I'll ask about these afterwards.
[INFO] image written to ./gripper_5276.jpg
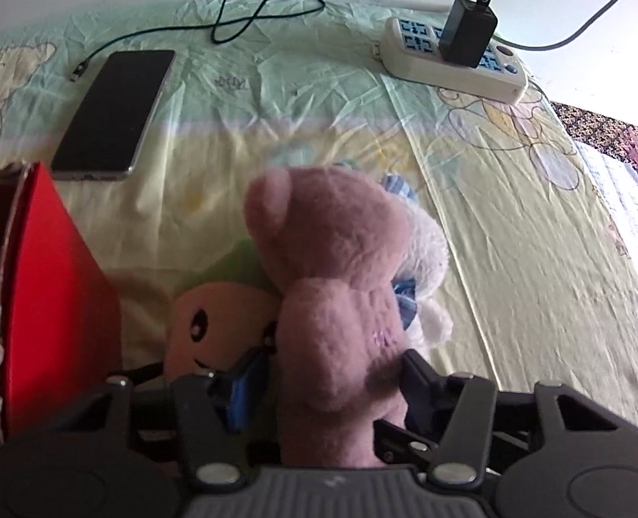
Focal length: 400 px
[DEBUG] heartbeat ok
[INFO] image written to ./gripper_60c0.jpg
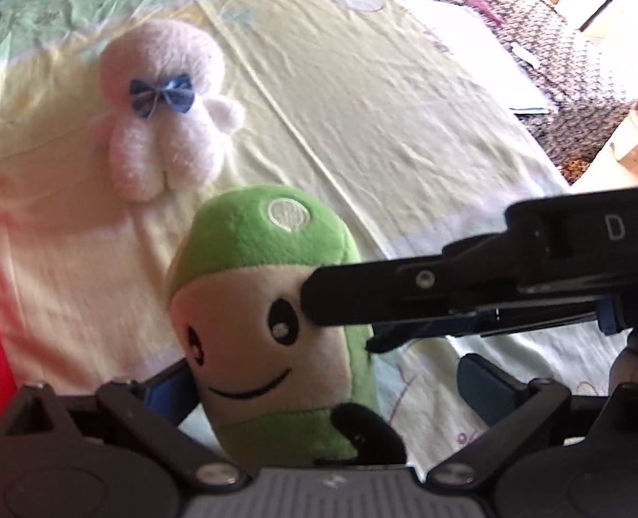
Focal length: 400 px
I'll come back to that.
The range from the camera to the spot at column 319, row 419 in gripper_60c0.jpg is 113 millimetres.
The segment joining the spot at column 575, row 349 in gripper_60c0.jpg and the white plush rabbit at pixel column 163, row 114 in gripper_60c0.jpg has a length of 313 millimetres.
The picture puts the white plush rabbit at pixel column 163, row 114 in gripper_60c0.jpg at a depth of 207 millimetres.
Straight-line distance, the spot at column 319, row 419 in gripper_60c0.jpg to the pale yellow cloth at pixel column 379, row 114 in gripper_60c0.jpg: 247 millimetres.
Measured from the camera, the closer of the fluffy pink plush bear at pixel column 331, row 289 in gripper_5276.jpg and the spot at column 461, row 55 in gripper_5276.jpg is the fluffy pink plush bear at pixel column 331, row 289 in gripper_5276.jpg.
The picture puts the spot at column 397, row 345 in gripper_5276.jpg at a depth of 137 millimetres.
